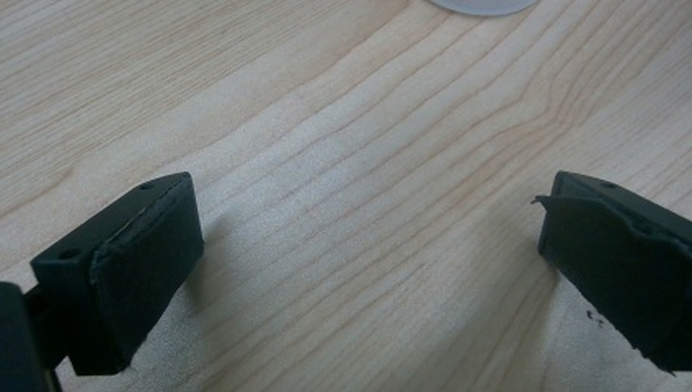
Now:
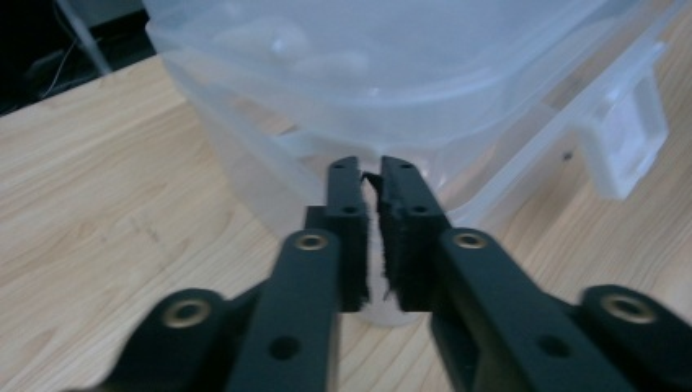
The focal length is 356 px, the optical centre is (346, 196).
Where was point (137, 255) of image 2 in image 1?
out of view
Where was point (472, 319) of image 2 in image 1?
on the gripper
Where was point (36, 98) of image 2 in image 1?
out of view
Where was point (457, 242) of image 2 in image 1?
on the gripper
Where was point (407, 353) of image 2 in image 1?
[505, 50]
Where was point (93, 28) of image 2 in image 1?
out of view
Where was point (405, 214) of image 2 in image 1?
on the gripper
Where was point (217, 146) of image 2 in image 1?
out of view
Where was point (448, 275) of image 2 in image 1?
on the gripper
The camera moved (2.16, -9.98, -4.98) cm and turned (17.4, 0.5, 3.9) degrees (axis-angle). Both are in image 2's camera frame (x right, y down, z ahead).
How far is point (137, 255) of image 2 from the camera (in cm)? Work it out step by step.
Match in image 1: out of view, so can't triangulate
Depth by eye ~ 22.6 cm
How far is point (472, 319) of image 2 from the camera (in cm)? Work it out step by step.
Match in image 1: it moves with the camera, so can't triangulate
Depth by eye ~ 6.2 cm
